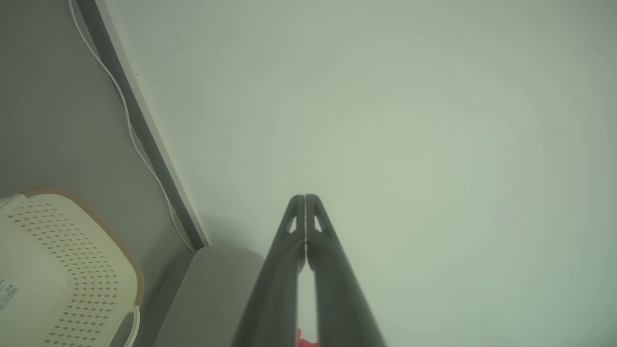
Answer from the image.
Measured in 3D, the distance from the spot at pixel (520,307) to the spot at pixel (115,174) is 164.5 centimetres.
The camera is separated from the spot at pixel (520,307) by 103.2 centimetres.
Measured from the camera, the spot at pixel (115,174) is 58.3 centimetres away.
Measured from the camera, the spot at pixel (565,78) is 52.9 centimetres away.
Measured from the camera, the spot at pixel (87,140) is 50.8 centimetres away.
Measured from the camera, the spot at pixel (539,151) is 63.3 centimetres away.
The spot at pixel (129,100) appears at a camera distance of 60.4 centimetres.
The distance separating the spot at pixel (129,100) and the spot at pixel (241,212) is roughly 46.1 centimetres.
